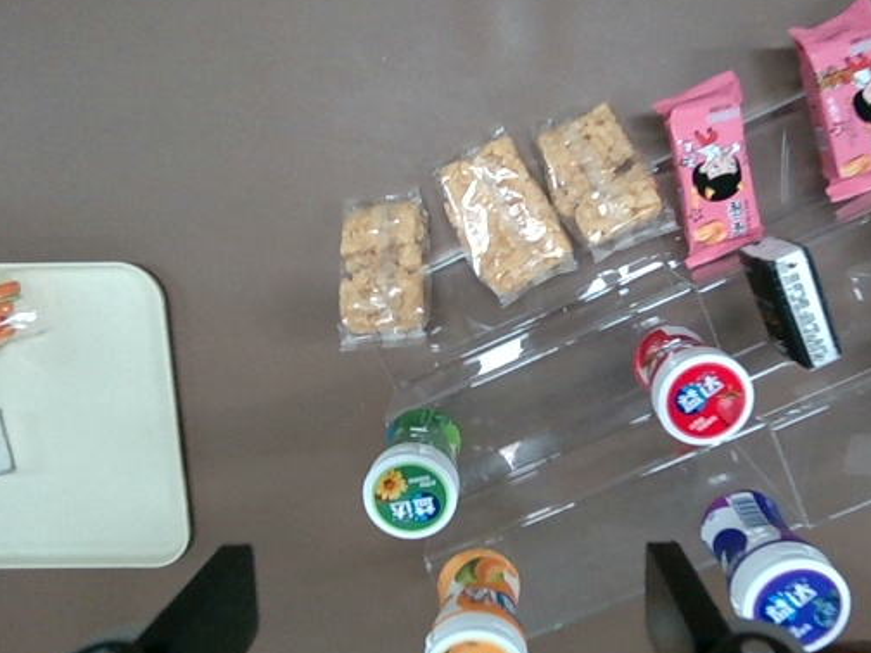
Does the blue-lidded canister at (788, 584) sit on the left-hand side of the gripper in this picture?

no

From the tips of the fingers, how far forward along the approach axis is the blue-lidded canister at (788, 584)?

roughly 166mm

